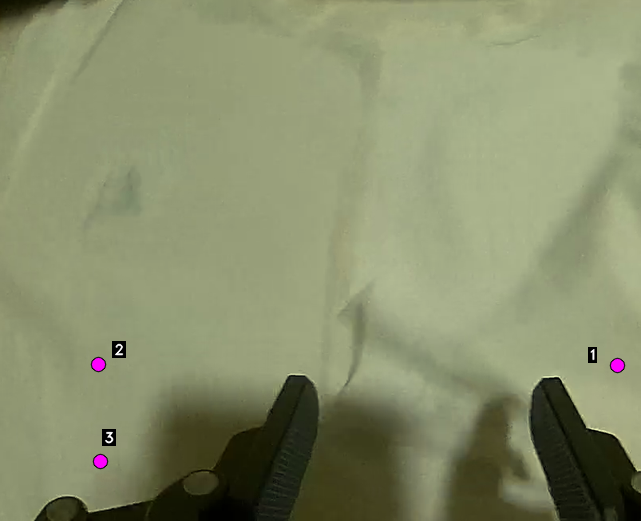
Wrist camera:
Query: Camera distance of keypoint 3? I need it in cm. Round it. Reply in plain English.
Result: From the lens, keypoint 3 is about 18 centimeters away.
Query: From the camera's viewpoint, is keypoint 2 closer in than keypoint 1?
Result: Nope.
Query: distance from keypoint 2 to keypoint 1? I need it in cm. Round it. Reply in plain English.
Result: The actual distance between keypoint 2 and keypoint 1 is close to 21 centimeters.
